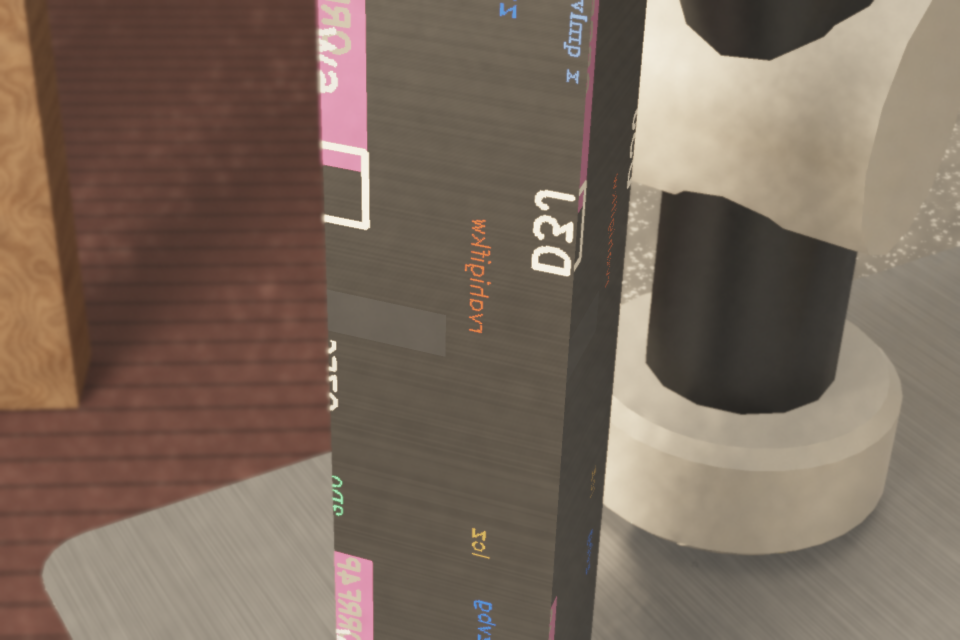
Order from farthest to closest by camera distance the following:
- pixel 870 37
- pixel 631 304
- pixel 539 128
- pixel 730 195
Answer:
1. pixel 631 304
2. pixel 730 195
3. pixel 870 37
4. pixel 539 128

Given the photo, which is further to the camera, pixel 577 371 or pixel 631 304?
pixel 631 304

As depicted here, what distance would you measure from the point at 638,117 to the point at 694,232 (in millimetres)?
35

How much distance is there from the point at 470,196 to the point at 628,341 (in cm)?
18.1

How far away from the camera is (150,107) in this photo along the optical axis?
2.710 meters

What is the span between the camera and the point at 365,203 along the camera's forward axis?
10.61 inches

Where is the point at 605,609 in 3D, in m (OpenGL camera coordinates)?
(0.032, -0.073, -0.396)

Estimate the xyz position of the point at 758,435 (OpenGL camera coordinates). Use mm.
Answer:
(71, -29, -401)

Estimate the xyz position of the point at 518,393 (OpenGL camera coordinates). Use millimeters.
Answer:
(7, -13, -279)

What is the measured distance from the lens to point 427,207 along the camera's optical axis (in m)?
0.266

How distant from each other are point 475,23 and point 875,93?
12.9 centimetres

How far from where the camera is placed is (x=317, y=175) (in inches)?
98.93

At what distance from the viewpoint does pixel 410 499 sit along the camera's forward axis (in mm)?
301

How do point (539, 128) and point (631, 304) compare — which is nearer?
point (539, 128)

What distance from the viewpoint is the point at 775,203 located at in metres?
0.367

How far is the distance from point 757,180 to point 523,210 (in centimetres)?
12.0

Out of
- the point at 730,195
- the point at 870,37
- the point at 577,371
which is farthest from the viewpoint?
the point at 730,195

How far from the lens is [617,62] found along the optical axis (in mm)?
261

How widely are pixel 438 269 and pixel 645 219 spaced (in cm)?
30.7

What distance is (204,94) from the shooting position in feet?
9.059

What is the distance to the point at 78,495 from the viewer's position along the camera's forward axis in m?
1.820

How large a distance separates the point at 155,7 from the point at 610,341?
2.938 metres

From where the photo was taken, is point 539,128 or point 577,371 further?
point 577,371
